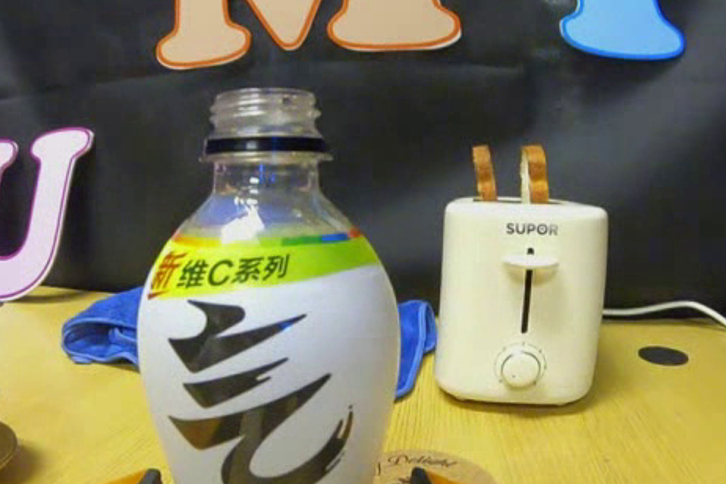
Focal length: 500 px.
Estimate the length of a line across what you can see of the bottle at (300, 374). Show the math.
Physical span ≈ 5.9 cm
Endpoints: (142, 374), (395, 374)
Apparent span = 395 - 142 = 253 px
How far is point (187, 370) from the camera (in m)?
0.105
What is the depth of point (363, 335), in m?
0.110
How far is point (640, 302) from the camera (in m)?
0.596
